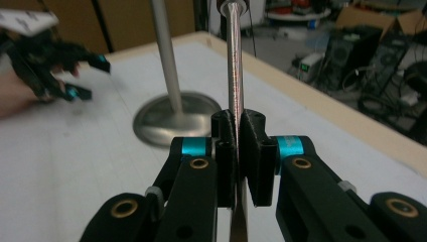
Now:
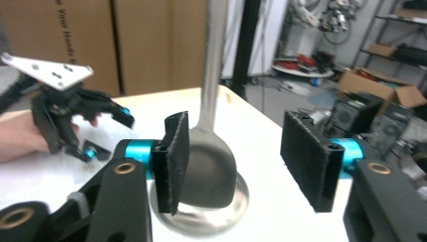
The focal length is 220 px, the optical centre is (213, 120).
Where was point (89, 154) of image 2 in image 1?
[71, 94]
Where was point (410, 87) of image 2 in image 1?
[414, 12]
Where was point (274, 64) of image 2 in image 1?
[267, 11]
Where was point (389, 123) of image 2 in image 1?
[385, 52]
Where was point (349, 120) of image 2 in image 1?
[346, 56]
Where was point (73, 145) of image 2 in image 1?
[55, 88]
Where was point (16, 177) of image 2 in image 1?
[17, 127]
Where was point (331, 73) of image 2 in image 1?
[329, 12]
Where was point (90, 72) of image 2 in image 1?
[53, 18]
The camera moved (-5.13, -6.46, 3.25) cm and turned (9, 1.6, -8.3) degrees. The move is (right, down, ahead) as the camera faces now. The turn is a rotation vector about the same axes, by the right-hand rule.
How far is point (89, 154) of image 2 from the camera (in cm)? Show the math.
Match in image 1: (71, 94)
Lens distortion: small
With the camera's turn undone = (71, 94) rotated by (-9, -1.6, 8.3) degrees = (67, 108)
Parallax in y = 108 - 154 = -46 px
Pixels from centre = 108 - 120 = -12 px
Depth = (focal length * move down - pixels from centre * move ahead) / parallax = (220 * (-6.46) - (-12) * 3.25) / (-46) = (-1421.2 - (-39)) / (-46) = -1382.2 / (-46) = 30.0 cm
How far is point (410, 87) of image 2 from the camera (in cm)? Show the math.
Match in image 1: (414, 12)
Lens distortion: small
With the camera's turn undone = (414, 12) rotated by (-9, -1.6, 8.3) degrees = (403, 81)
Parallax in x = 403 - 410 = -7 px, too small to triangulate
Depth by eye: about 209.0 cm
